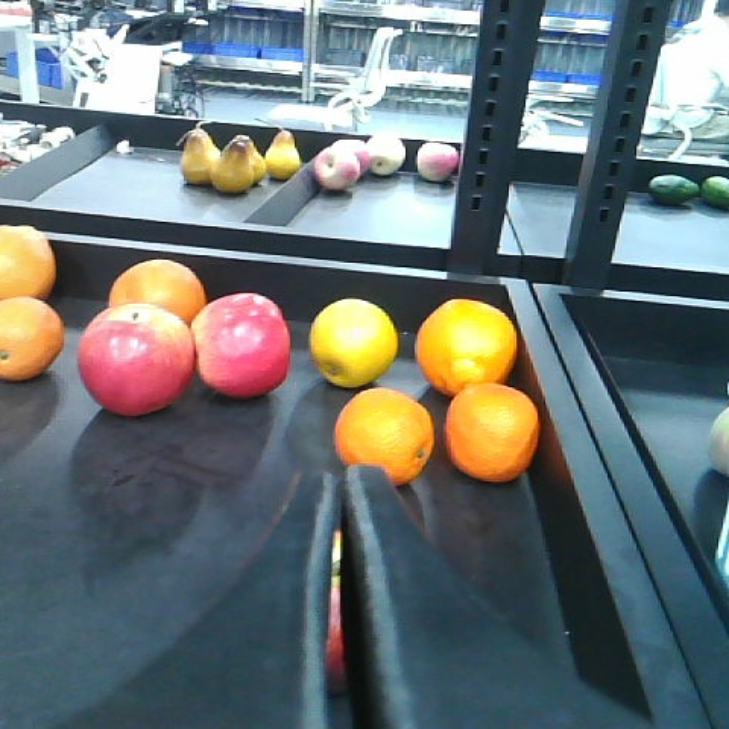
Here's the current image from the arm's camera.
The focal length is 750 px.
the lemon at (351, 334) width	8.1 centimetres
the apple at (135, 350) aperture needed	9.4 centimetres
